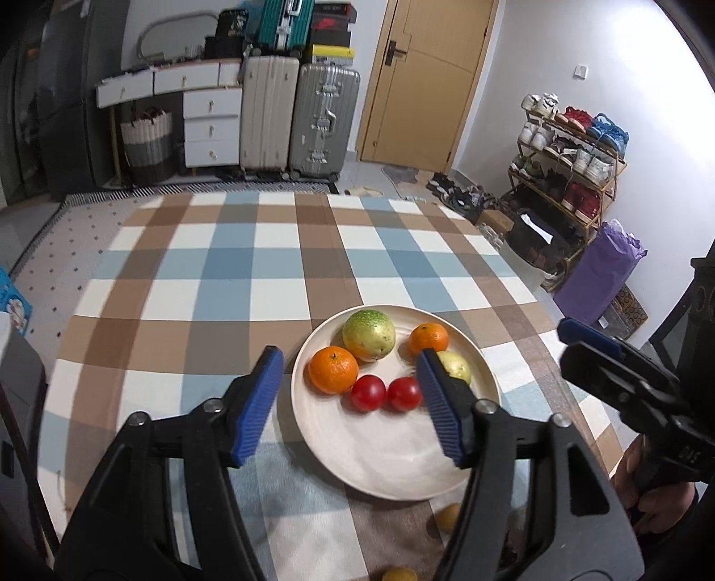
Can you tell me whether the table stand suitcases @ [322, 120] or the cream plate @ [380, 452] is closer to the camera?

the cream plate

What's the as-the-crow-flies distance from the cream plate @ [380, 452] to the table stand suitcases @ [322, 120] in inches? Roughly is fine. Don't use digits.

sixty-four inches

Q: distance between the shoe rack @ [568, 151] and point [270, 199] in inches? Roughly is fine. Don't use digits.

fifty-nine inches

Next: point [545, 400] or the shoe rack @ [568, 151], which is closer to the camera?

point [545, 400]

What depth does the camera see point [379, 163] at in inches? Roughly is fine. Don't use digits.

eighty-eight inches

